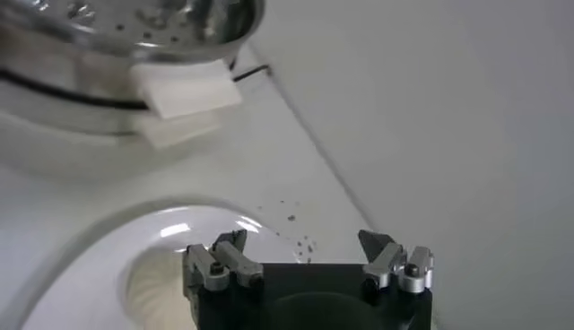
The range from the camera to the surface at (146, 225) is 321 mm.
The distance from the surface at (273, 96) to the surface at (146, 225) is 308 mm.
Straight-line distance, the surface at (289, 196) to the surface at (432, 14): 332 mm.
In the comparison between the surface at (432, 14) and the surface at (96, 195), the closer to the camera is the surface at (96, 195).
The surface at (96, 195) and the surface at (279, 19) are 487 mm apart.
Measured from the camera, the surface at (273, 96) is 527 mm away.
